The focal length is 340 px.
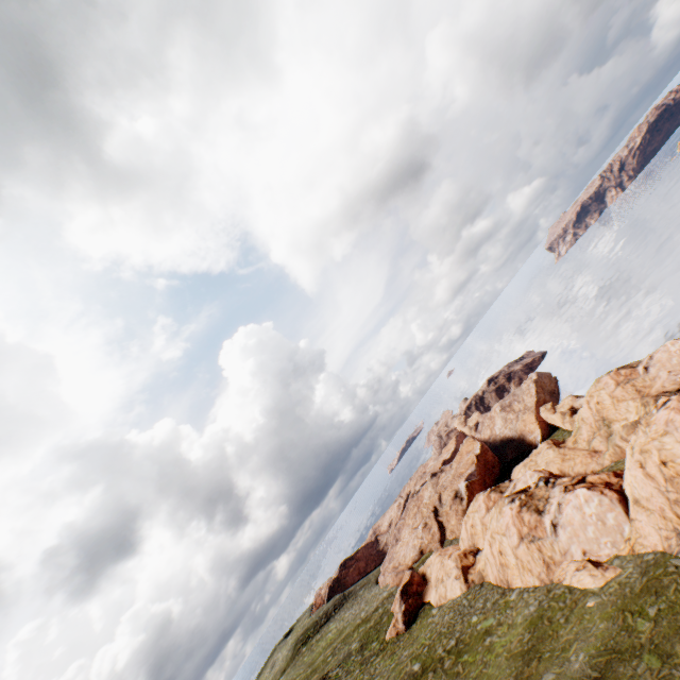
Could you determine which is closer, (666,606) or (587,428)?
(666,606)

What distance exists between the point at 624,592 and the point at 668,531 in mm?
5179

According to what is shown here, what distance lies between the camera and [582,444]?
165 feet

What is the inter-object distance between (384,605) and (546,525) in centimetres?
4022

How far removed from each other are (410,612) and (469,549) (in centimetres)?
1230

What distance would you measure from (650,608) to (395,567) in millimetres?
62157

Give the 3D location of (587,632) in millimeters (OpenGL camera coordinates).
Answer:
(15303, -18133, -21062)

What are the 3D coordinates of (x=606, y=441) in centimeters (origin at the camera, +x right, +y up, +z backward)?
(3574, -1363, -4566)

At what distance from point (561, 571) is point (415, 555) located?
45.3 metres

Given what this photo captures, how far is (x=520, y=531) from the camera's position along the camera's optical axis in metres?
33.4

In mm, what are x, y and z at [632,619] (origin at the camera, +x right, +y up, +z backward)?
(16425, -15710, -19078)

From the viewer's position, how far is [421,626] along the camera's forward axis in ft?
138

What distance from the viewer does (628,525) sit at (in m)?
26.3

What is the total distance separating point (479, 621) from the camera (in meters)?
32.3

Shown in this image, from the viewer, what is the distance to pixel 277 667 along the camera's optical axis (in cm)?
7356

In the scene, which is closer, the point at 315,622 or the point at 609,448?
the point at 609,448

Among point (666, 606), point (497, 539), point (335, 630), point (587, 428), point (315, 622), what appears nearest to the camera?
point (666, 606)

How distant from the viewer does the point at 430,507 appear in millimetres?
75250

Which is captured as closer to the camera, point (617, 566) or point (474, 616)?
point (617, 566)

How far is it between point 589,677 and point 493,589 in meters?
20.4

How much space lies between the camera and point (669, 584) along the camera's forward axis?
19.6 meters

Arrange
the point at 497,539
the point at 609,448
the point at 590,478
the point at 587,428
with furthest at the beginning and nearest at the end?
1. the point at 587,428
2. the point at 609,448
3. the point at 497,539
4. the point at 590,478

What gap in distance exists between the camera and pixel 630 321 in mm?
78062
